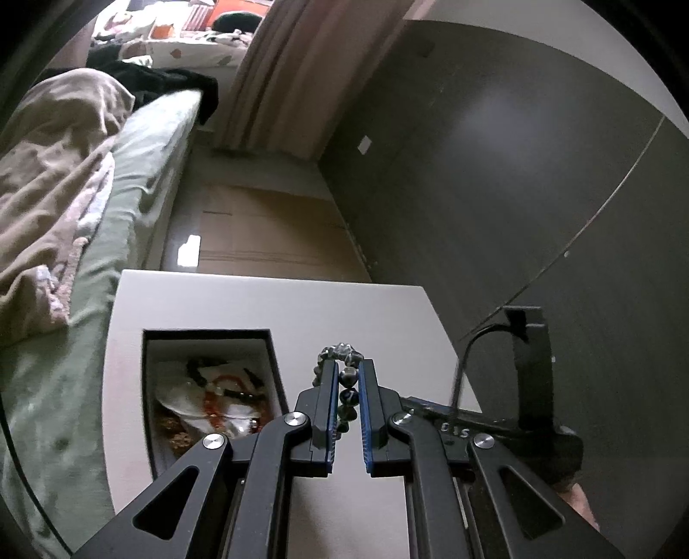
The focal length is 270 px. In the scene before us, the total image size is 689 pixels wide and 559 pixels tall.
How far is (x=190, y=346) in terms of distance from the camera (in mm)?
179

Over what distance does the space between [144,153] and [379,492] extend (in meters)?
0.67

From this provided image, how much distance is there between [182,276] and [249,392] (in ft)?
0.52

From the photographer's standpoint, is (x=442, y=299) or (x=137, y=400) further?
(x=442, y=299)

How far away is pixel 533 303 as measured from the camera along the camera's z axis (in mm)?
553

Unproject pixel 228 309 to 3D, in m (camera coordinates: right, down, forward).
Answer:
(-0.125, 0.012, 0.261)

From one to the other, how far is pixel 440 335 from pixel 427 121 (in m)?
0.90

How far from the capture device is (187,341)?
175 mm

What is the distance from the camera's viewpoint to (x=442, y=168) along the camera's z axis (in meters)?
0.80

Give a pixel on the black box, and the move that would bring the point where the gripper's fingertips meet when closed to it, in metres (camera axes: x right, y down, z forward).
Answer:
(271,367), offset (-0.057, 0.017, 0.060)

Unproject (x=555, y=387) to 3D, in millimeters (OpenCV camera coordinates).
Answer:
(520, 223, 481)

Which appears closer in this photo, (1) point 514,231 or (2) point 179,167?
(1) point 514,231

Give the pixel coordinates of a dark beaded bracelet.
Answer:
(349, 375)

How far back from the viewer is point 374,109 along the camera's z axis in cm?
110.8

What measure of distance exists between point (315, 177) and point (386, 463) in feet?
5.45

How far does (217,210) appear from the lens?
3.210 feet

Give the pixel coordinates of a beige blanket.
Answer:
[48, 181]

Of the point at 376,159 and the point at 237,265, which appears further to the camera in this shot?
the point at 376,159

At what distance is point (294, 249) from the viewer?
1037mm

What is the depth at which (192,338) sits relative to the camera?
0.18 meters
